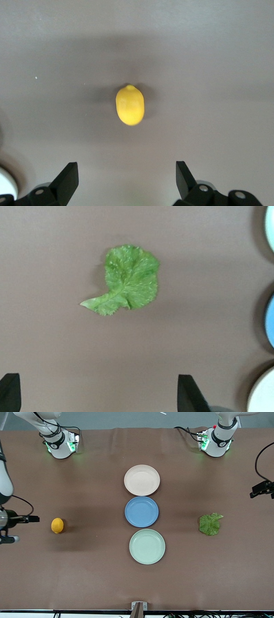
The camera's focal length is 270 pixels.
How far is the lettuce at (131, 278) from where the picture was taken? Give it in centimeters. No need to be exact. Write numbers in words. Fifty-two centimetres.
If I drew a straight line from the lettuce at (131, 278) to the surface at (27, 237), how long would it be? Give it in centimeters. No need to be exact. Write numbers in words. Twenty-one centimetres.
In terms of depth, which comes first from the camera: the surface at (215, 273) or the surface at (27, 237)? The surface at (27, 237).
